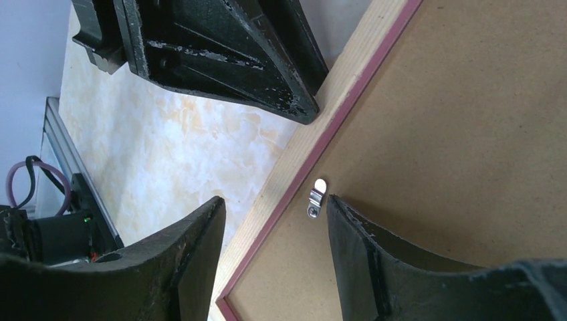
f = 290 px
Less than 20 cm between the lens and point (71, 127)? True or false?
false

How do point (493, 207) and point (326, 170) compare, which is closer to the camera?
Point (493, 207) is closer.

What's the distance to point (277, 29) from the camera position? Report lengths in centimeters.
It's roughly 14.0 cm from the lens.

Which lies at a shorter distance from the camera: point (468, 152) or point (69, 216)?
Point (468, 152) is nearer the lens.

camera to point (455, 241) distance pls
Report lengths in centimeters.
That's 11.8 cm.

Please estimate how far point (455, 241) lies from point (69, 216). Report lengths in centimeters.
I'd say 44.1 cm.

